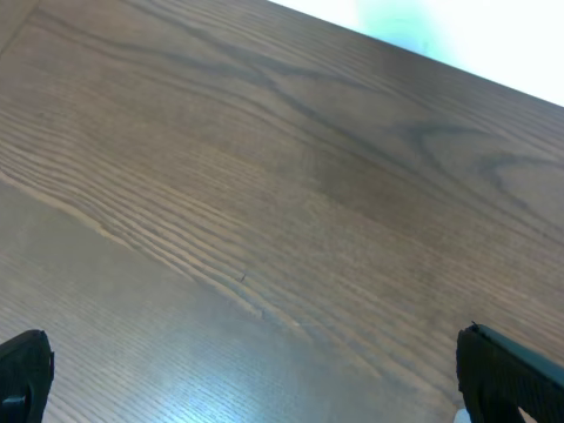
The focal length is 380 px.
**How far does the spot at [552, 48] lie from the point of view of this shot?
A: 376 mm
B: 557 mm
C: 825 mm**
A

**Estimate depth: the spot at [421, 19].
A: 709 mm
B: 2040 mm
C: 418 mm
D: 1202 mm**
C

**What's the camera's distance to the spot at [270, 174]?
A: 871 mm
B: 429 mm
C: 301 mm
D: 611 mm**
B

